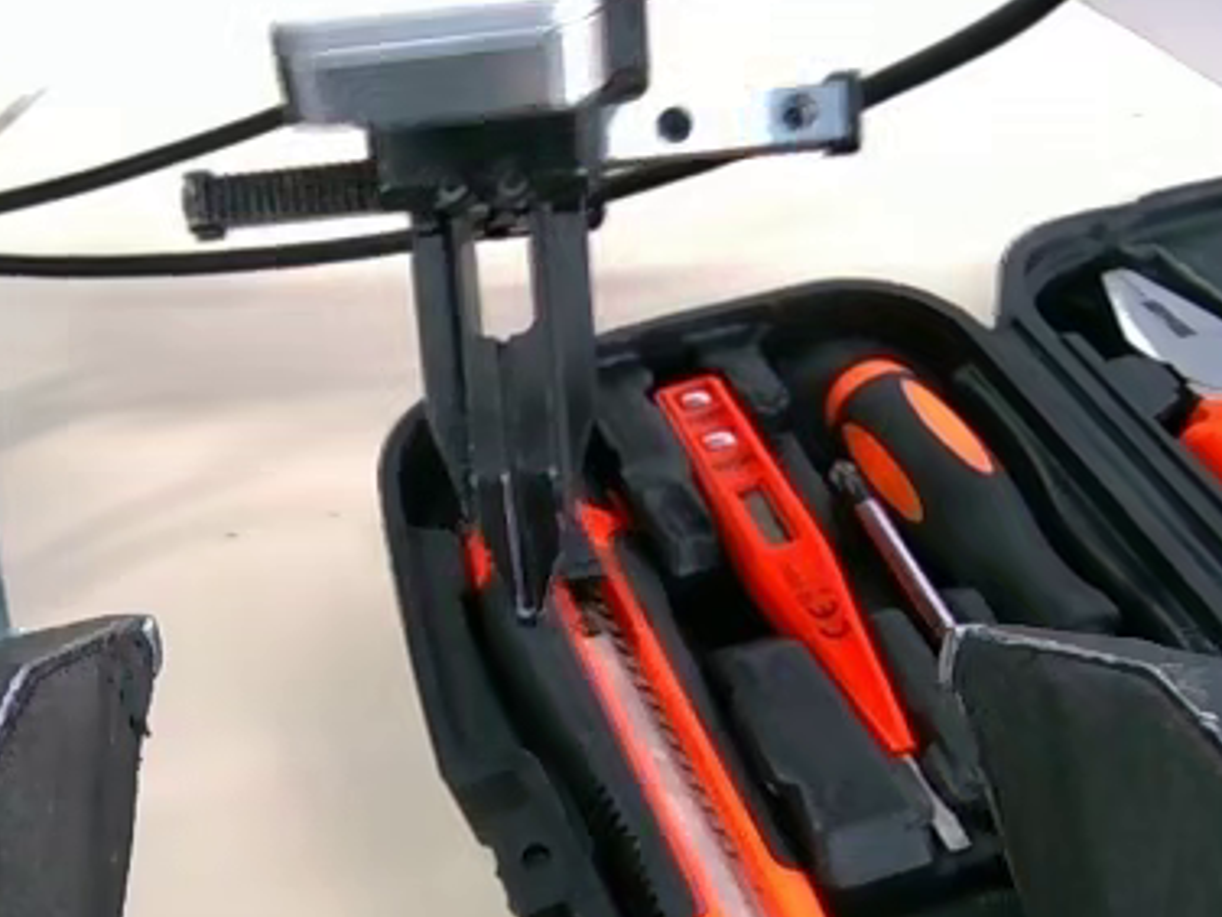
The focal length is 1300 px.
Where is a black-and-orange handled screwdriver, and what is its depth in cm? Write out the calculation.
Location: (921, 456)
Opposite edges: (919, 550), (1008, 478)
Span in pixels = sqrt((1008 - 919)**2 + (550 - 478)**2) = 114 px
Physical span ~ 2.2 cm
Distance = focal length * physical span / span in pixels = 1300 * 2.2 / 114 = 25.1 cm
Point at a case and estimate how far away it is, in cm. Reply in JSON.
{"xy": [1080, 417], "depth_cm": 26.3}
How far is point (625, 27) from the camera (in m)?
0.16
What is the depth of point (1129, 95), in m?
0.39
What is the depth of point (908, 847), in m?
0.21
